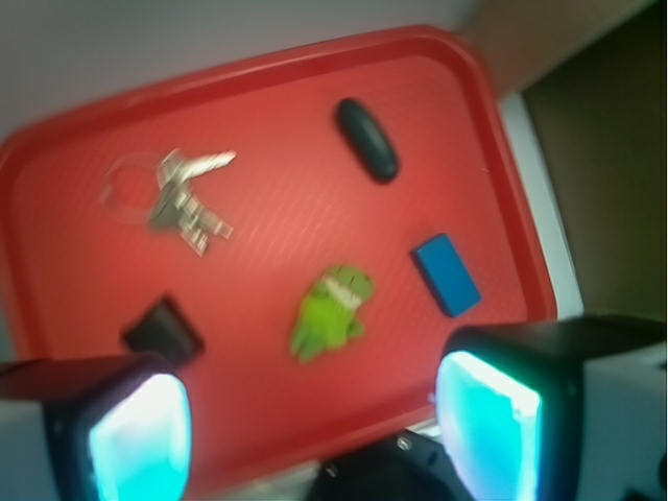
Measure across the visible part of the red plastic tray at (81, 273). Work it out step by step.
Actual span ≈ 29.6 cm
Opposite edges: (208, 70), (327, 455)
Apparent span = √((327 − 208)² + (455 − 70)²) = 403 px
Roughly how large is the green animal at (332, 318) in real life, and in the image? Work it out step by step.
Actual span ≈ 6.2 cm
Opposite edges: (322, 352), (348, 266)
Apparent span = √((348 − 322)² + (352 − 266)²) = 90 px
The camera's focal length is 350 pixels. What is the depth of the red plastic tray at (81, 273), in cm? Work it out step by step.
Distance = focal length × actual span ÷ apparent span = 350 × 29.6 ÷ 403 = 25.7 cm
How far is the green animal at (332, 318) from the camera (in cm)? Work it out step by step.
Distance = focal length × actual span ÷ apparent span = 350 × 6.2 ÷ 90 = 24.1 cm
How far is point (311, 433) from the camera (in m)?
0.258
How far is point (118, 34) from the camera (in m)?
0.200
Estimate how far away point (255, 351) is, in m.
0.258
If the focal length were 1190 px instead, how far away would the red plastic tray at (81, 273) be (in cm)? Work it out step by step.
Distance = focal length × actual span ÷ apparent span = 1190 × 29.6 ÷ 403 = 87.4 cm
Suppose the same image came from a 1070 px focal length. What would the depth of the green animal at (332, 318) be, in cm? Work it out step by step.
Distance = focal length × actual span ÷ apparent span = 1070 × 6.2 ÷ 90 = 73.7 cm
